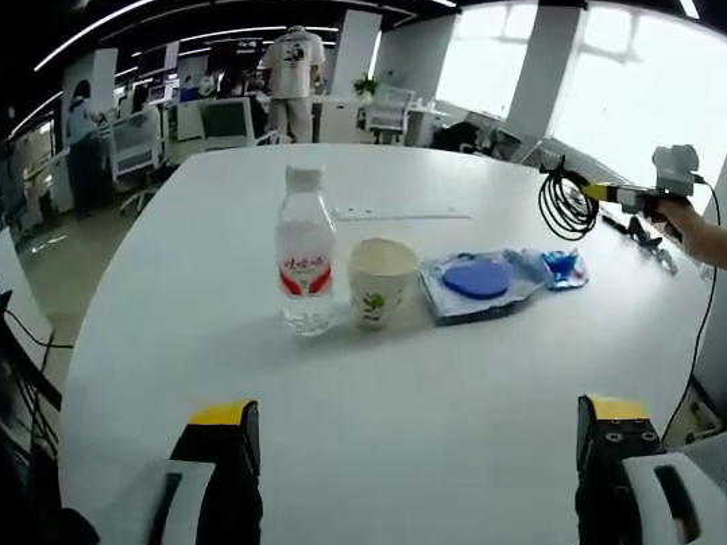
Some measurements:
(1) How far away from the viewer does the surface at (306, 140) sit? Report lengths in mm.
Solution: I'd say 2608 mm.
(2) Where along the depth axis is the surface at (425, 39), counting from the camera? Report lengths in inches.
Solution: Maybe 146.7 in.
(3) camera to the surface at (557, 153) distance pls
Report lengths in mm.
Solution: Looks like 2063 mm.
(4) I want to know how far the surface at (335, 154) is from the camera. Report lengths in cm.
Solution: It's 85.2 cm away.
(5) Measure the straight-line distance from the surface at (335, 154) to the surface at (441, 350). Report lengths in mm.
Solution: My estimate is 743 mm.
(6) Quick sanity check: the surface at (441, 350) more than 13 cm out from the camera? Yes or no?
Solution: yes
